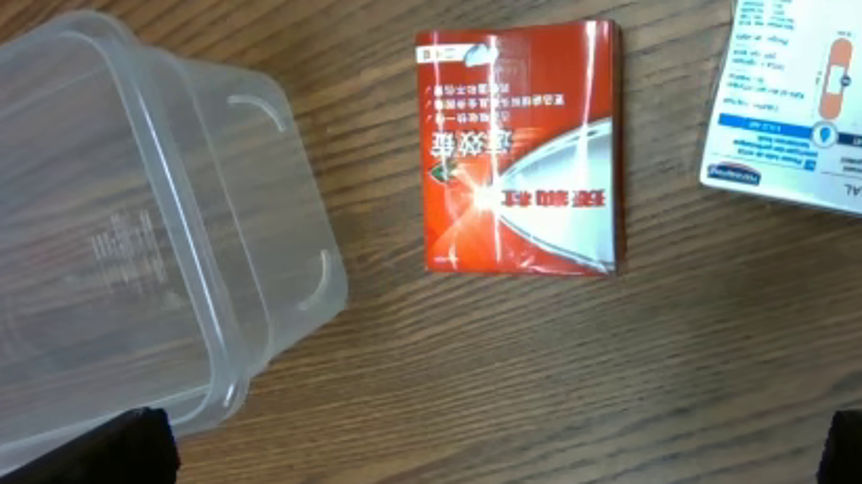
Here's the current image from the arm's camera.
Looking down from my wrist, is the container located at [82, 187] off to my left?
yes
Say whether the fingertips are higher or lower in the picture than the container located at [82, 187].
lower
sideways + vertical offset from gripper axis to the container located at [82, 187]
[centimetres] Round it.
left by 20 cm and down by 6 cm
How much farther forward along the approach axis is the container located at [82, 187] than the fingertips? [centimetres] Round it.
23 cm
